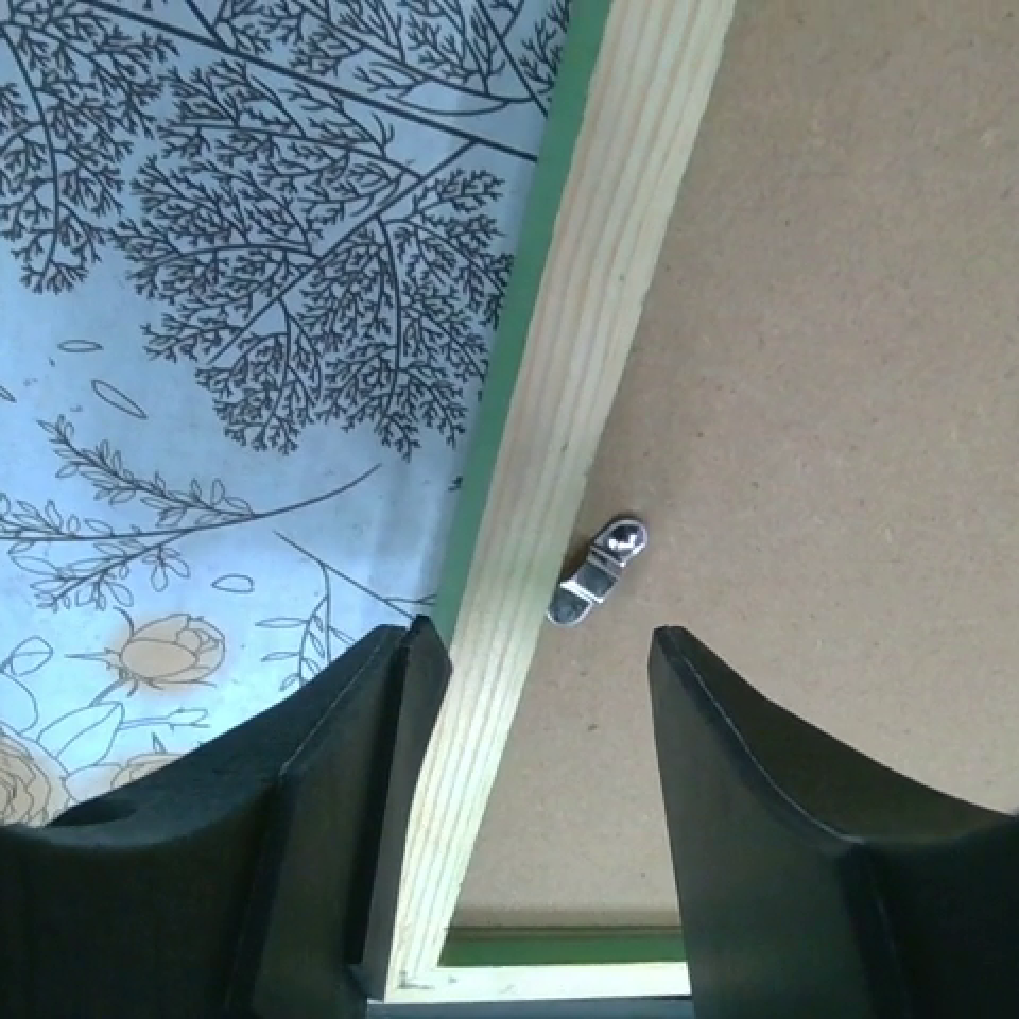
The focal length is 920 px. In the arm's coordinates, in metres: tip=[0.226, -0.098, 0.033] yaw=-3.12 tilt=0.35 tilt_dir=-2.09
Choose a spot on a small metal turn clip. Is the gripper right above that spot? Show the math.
Small metal turn clip: at (597, 567)
Where the gripper would land: (528, 612)
Gap right in the picture: about 0.014 m
Gap up in the picture: about 0.000 m
Picture right, in the arm's axes = (cos(yaw), sin(yaw)) = (cos(-3.12), sin(-3.12)) = (-1.000, -0.022)
Picture up, in the arm's axes = (-sin(yaw), cos(yaw)) = (0.022, -1.000)
Move = gap right * picture right + gap up * picture up = 0.014 * (-1.000, -0.022) + 0.000 * (0.022, -1.000) = (-0.014, 0.000) m
Target = tip + move = (0.226, -0.098) + (-0.014, 0.000) = (0.212, -0.098) m
Distance to move = sqrt((-0.014)^2 + 0.000^2) = 0.014 m
Lined up (within 0.02 m)? 0.014 < 0.02, so yes
